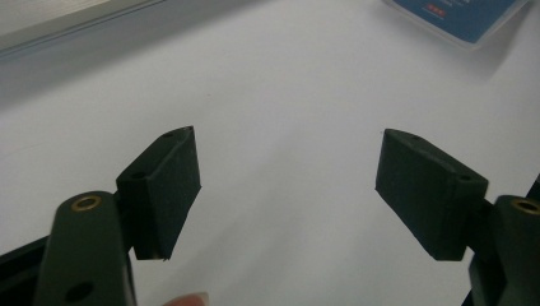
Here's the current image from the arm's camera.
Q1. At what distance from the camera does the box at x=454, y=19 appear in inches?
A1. Roughly 10.5 inches.

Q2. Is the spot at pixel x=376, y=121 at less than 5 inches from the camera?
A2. No.

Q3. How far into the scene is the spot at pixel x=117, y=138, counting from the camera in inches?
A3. Roughly 6.7 inches.

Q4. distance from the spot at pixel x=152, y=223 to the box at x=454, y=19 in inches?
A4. Roughly 12.7 inches.

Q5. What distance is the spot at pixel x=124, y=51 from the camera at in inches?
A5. Roughly 8.1 inches.

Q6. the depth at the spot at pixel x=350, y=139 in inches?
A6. Roughly 7.8 inches.

